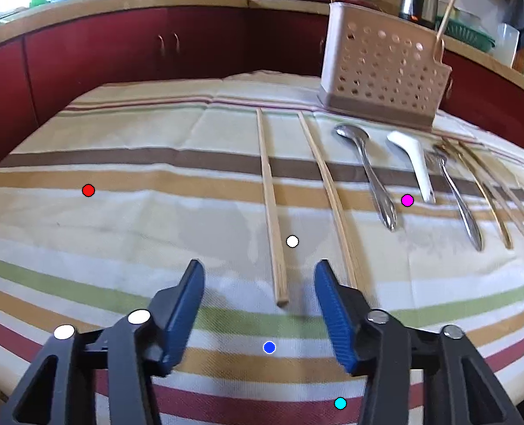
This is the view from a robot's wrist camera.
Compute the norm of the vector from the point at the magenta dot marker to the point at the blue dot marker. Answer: 6.1in
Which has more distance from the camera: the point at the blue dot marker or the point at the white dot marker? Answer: the point at the white dot marker
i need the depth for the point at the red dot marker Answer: 6.5in
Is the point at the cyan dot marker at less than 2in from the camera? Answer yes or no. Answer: no
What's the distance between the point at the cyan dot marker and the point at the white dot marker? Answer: 3.6in
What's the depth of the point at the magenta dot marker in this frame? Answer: 7.4in
